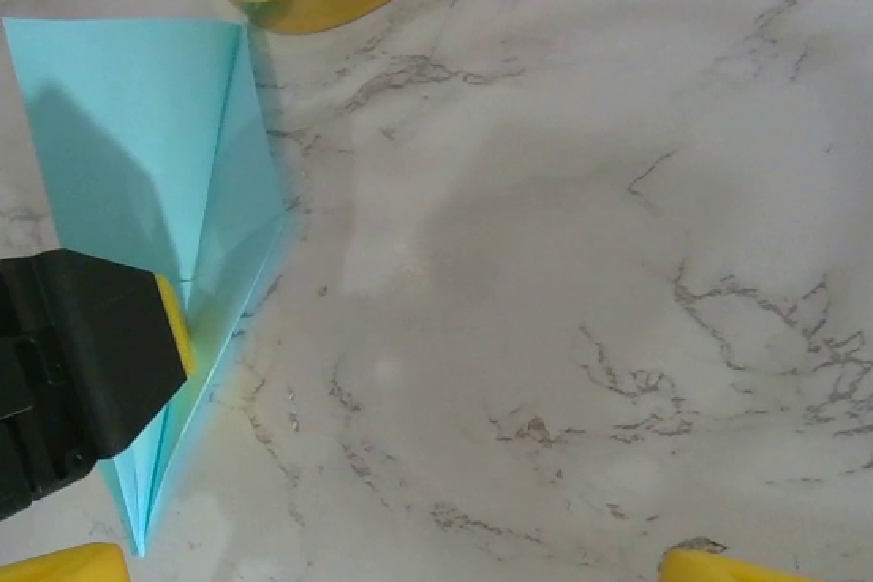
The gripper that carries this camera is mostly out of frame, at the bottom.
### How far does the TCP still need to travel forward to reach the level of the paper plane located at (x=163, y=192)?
Something like 16.3 centimeters.

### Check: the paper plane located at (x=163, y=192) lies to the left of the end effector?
yes

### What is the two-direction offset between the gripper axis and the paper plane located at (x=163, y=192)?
It's 8.7 centimeters left and 2.6 centimeters up.

